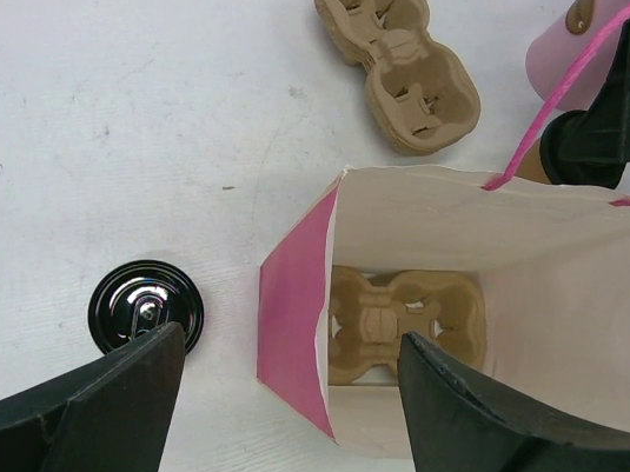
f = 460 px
Q: how far are the fingertips from the black lid located at x=144, y=296? (in metres) Format: JSON
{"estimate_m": 0.266}
Operator question: is the bag located at x=578, y=266 to the gripper's left in this view? Format: JSON
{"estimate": false}
Would moving the gripper 0.1 metres in its pointing direction leave it still before the bag located at x=578, y=266? Format: JSON
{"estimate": true}
